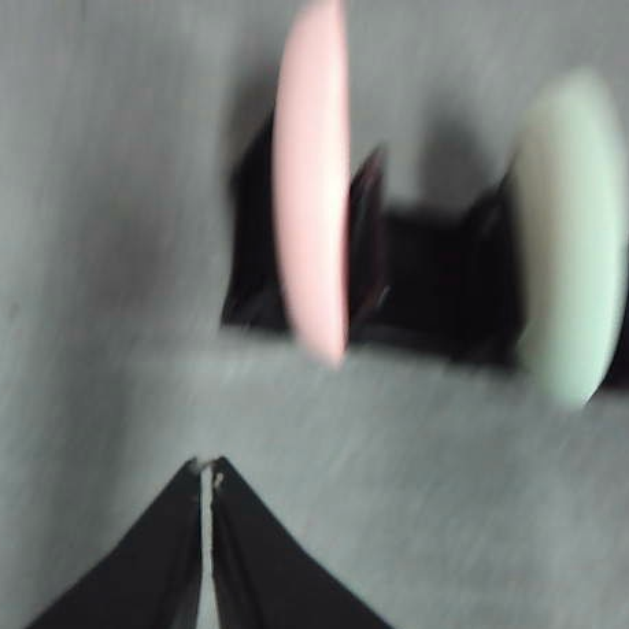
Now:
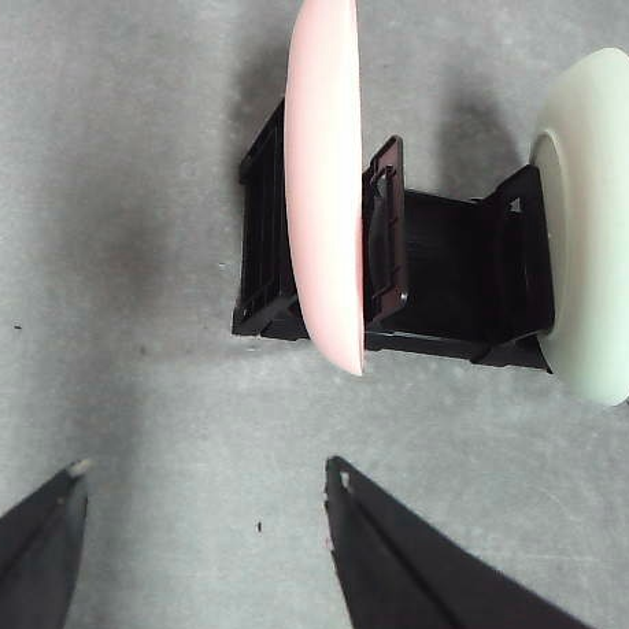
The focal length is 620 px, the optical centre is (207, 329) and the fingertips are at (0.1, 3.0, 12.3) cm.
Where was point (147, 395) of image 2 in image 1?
[137, 378]
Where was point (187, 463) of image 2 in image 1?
[174, 444]
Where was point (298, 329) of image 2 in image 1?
[284, 323]
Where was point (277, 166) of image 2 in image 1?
[267, 168]
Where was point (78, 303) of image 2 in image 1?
[74, 291]
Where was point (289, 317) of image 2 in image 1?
[276, 311]
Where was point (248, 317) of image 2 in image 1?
[237, 309]
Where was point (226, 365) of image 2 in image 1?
[215, 353]
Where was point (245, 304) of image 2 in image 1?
[234, 298]
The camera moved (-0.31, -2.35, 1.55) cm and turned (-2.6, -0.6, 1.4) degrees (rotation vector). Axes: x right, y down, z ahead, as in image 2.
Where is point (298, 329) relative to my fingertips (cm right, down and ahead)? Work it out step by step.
In image 1: (284, 323)
Lens distortion: small
Without the rotation = (284, 323) rotated by (2.6, 0.6, -1.4) degrees = (290, 293)
Parallax in y = 293 - 329 = -36 px
Pixels from centre = 293 - 329 = -36 px
Depth = (focal length * move down - pixels from centre * move ahead) / parallax = (620 * (-2.35) - (-36) * 1.55) / (-36) = (-1457 - (-55.8)) / (-36) = -1401.2 / (-36) = 38.9 cm
Right of the camera = (x - centre x) * depth / focal length = (298 - 207) * 38.9 / 620 = 5.7 cm
Down from the camera = (y - centre y) * depth / focal length = (329 - 329) * 38.9 / 620 = 0.0 cm
From the fingertips = (right, down, depth) - fingertips = (5.7, 0.0, 38.9) - (0.1, 3.0, 12.3) = (5.6, -3.0, 26.6) cm
Between the fingers? no
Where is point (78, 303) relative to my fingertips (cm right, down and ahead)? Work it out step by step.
In image 1: (74, 291)
Lens distortion: small
Without the rotation = (74, 291) rotated by (2.6, 0.6, -1.4) degrees = (79, 266)
Parallax in y = 266 - 303 = -37 px
Pixels from centre = 266 - 329 = -63 px
Depth = (focal length * move down - pixels from centre * move ahead) / parallax = (620 * (-2.35) - (-63) * 1.55) / (-37) = (-1457 - (-97.65)) / (-37) = -1359.35 / (-37) = 36.7 cm
Right of the camera = (x - centre x) * depth / focal length = (78 - 207) * 36.7 / 620 = -7.6 cm
Down from the camera = (y - centre y) * depth / focal length = (303 - 329) * 36.7 / 620 = -1.5 cm
From the fingertips = (right, down, depth) - fingertips = (-7.6, -1.5, 36.7) - (0.1, 3.0, 12.3) = (-7.7, -4.5, 24.4) cm
Between the fingers? no
